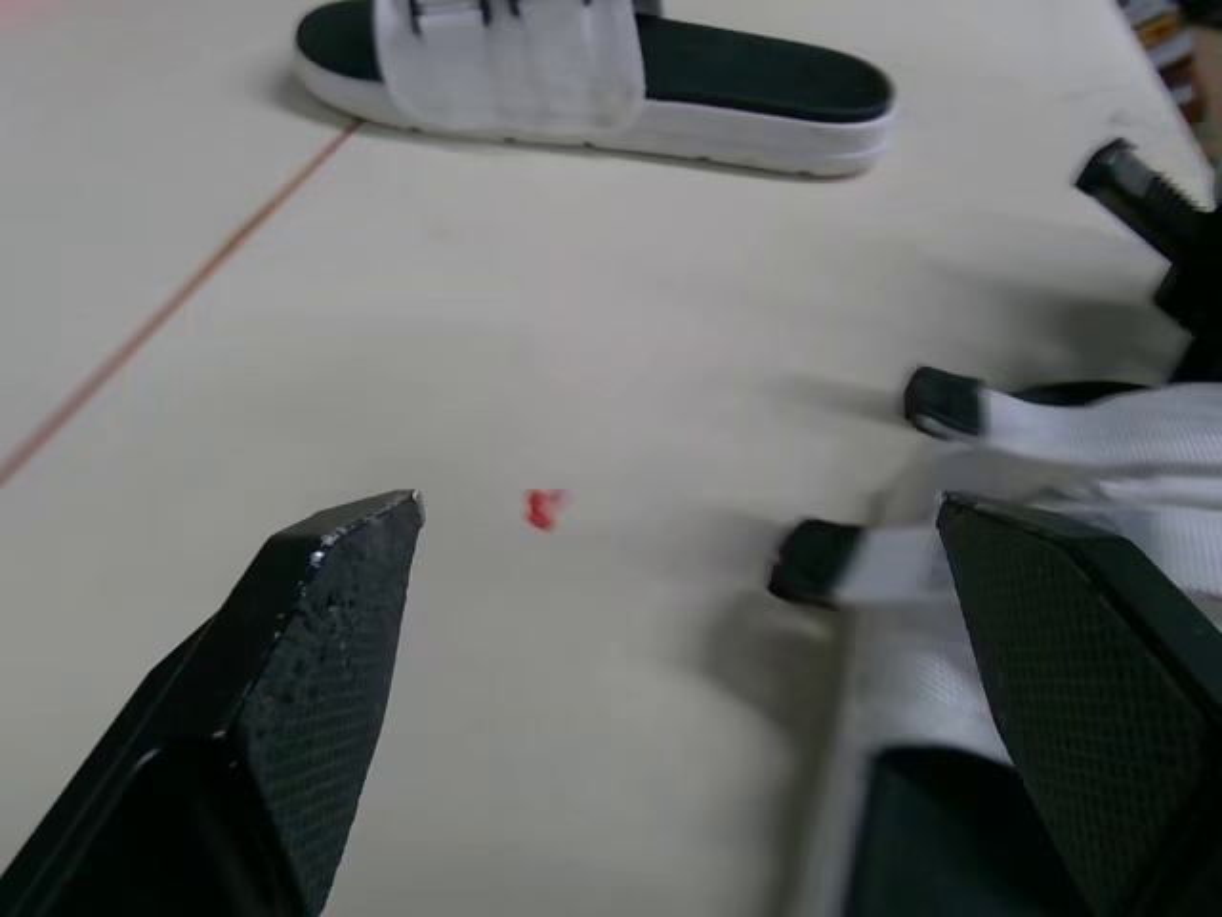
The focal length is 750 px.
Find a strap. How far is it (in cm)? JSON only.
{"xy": [537, 67], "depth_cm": 29.1}
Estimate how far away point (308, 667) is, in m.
0.07
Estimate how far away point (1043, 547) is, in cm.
7.8
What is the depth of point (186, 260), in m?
0.27
